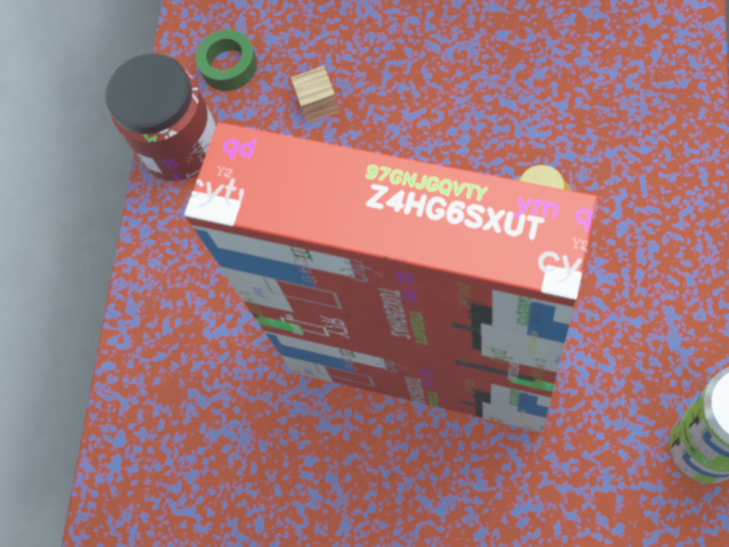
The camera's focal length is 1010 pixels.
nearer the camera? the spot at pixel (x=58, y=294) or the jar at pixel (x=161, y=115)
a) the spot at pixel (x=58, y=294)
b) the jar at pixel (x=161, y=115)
b) the jar at pixel (x=161, y=115)
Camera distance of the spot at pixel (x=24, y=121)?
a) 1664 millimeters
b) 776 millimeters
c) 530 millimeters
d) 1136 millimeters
d) 1136 millimeters
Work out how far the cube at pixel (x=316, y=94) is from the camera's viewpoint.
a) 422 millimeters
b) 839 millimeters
b) 839 millimeters
